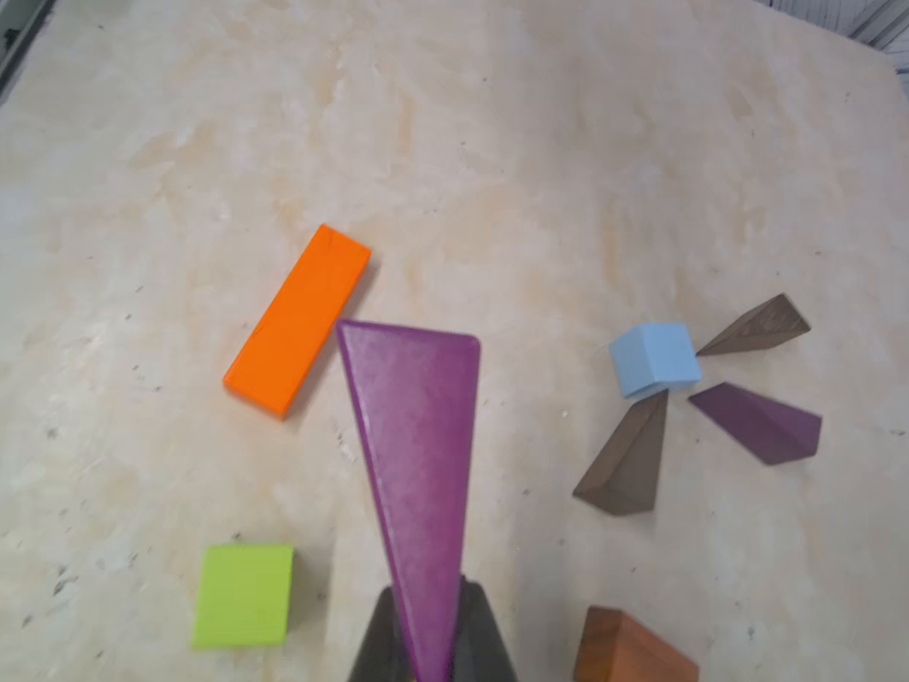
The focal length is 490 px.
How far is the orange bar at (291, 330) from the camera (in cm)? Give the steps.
Real size ≈ 8.6 cm
Edge pixels: (251, 403), (344, 235)
Size in pixels = √((344 − 251)² + (403 − 235)²) = 192 px
Depth = focal length × real size / size in pixels = 490 × 8.6 / 192 = 21.9 cm
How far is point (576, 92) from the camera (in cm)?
36.1
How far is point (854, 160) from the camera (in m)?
0.42
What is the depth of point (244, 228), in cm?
25.1
